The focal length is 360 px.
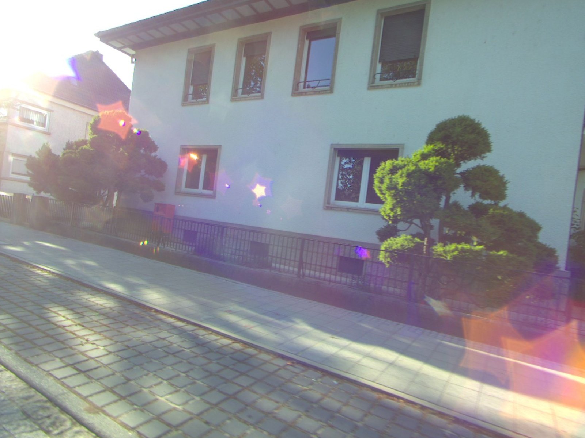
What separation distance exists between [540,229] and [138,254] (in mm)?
9059

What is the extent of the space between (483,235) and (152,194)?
395 inches

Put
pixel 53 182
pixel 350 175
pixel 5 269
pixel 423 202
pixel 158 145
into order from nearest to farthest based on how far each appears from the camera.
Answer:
pixel 423 202
pixel 5 269
pixel 53 182
pixel 158 145
pixel 350 175

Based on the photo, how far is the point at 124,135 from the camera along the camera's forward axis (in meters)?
11.7

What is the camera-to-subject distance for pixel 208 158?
15.0m

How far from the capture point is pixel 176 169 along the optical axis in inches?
527

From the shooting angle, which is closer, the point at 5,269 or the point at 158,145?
the point at 5,269

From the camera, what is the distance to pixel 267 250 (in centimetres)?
1081

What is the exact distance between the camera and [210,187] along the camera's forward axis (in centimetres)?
1514

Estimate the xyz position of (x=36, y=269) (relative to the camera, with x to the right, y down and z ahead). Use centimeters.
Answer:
(-479, 92, 674)

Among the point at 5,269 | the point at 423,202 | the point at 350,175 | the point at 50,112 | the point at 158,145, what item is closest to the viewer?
the point at 423,202

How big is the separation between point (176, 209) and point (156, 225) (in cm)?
87

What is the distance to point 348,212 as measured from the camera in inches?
380

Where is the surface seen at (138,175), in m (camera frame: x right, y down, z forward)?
(-5.00, -1.38, 11.79)

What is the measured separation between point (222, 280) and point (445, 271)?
4.34 meters

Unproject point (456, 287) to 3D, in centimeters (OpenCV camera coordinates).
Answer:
(369, 149, 806)

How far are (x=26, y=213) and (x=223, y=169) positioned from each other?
7.66m

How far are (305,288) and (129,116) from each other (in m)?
8.92

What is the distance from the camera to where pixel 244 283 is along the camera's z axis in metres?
7.43

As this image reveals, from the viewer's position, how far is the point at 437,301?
22.2 ft

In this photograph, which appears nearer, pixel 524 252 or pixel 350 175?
pixel 524 252

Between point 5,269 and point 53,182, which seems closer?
point 5,269

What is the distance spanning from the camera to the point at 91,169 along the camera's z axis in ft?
35.8
